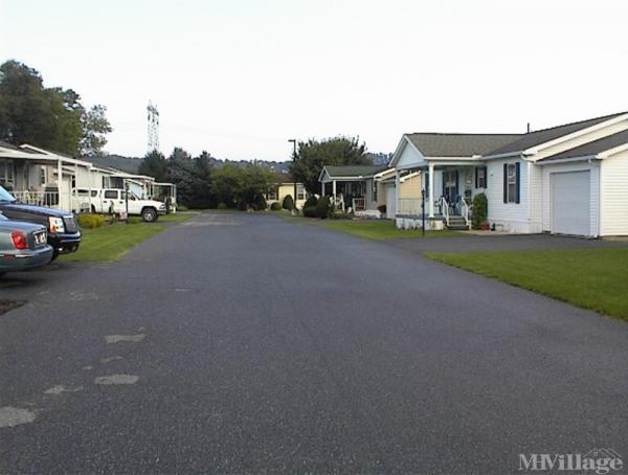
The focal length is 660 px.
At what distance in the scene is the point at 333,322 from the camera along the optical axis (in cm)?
848

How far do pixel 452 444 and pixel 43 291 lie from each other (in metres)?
8.59

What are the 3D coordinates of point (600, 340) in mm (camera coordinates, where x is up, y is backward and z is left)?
(-1184, -7582, -3287)

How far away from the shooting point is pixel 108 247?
64.3 ft

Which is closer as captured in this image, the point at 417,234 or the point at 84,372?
the point at 84,372

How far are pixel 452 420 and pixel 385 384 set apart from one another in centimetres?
98

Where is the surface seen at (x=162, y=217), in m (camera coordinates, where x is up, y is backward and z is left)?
(1.54, -49.94, 11.44)

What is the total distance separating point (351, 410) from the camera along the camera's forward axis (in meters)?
5.05

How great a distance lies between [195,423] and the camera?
4.79 m

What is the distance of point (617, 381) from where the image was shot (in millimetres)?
5918

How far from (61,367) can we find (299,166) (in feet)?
183

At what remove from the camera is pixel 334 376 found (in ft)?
19.7

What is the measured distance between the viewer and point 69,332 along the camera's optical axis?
7.84 meters

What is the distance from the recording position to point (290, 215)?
58.2 m

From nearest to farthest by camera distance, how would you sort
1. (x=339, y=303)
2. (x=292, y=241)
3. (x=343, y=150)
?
(x=339, y=303) < (x=292, y=241) < (x=343, y=150)

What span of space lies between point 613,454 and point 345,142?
6145cm

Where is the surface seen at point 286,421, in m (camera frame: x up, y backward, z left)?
(-1.34, -4.83, 0.20)

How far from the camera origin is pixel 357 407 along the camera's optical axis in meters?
5.13

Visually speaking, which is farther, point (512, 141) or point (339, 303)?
point (512, 141)

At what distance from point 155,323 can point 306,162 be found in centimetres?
5352

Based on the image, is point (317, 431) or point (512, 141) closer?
point (317, 431)

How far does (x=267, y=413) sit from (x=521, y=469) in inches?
73.9

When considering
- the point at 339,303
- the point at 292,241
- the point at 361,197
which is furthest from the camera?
the point at 361,197
